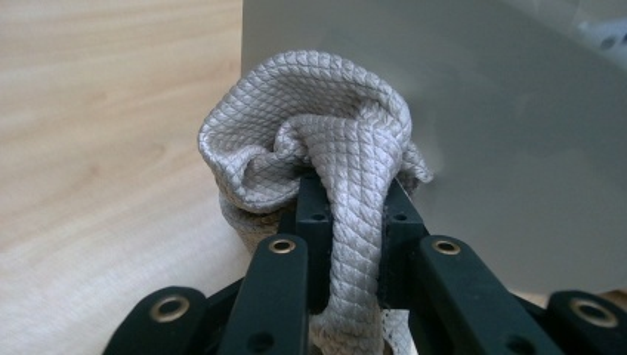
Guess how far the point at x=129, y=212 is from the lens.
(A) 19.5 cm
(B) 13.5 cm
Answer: (A)
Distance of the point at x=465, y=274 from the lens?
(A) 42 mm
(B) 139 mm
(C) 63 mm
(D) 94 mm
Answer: (C)
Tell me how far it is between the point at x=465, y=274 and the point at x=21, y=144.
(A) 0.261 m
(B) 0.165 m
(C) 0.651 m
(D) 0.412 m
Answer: (A)
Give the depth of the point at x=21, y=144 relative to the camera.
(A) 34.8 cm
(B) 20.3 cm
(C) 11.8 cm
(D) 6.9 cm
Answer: (B)
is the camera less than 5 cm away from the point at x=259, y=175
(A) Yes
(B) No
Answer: (B)
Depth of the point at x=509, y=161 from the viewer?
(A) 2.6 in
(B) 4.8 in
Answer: (B)
